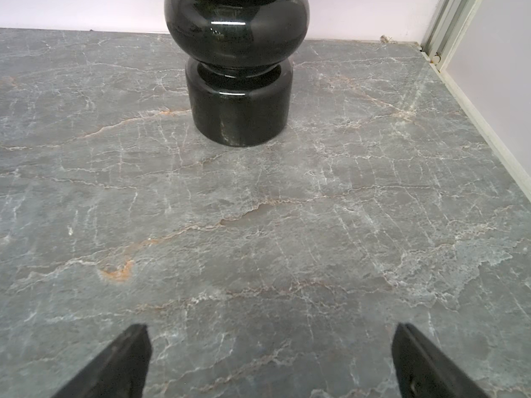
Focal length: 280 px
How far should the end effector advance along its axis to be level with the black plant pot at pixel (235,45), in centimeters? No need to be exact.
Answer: 14
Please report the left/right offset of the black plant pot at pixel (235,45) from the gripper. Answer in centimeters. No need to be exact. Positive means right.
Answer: -2
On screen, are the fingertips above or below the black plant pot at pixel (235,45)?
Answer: below
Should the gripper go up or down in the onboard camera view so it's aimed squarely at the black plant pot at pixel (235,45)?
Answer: up
